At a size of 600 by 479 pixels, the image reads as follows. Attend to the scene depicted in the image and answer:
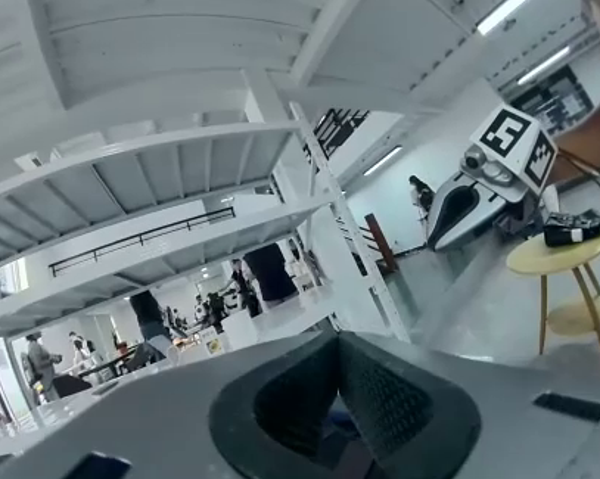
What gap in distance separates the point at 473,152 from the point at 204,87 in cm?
188.7

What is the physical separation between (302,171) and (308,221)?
433 mm

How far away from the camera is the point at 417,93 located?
2.752 m

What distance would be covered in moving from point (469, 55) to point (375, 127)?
2056 mm

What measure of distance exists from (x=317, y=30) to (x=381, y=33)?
814mm

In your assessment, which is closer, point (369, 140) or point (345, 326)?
point (345, 326)

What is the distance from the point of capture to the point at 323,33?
4.341 feet

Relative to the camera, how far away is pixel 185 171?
1.082 metres

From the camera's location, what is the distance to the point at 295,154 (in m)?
1.566

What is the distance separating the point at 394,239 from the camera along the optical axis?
17.546 feet

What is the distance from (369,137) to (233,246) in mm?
3786

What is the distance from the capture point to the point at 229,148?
106.4 cm

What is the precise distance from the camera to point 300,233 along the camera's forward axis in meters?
1.545

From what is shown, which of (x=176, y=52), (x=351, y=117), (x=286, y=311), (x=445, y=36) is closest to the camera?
(x=286, y=311)

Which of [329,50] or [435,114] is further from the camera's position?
[435,114]

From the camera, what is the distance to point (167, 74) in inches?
53.32

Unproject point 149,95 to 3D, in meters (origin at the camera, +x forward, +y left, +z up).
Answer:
(1.293, 1.114, 1.005)

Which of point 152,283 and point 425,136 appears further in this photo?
point 425,136

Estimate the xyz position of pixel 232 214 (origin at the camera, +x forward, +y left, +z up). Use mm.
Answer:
(7143, 2202, 794)

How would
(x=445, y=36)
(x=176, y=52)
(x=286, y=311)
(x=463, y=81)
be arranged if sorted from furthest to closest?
1. (x=463, y=81)
2. (x=445, y=36)
3. (x=176, y=52)
4. (x=286, y=311)

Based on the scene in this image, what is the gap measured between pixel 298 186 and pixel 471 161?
1.316 m

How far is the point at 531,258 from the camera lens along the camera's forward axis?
75.4 cm

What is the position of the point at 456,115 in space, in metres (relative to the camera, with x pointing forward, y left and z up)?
(3.253, -2.935, 2.375)
